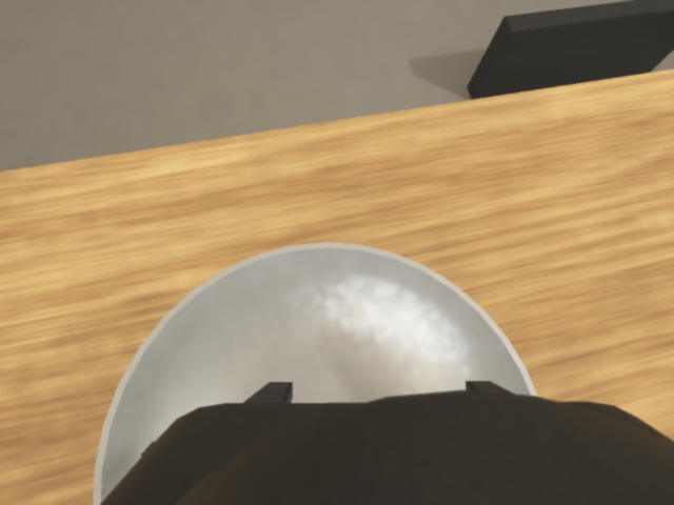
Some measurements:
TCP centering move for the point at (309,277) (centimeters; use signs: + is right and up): (-3, 2)
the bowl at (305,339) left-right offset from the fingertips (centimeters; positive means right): -3
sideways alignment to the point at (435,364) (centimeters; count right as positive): 4
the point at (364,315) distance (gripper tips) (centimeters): 12
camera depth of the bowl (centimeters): 26
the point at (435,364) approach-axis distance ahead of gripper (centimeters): 11
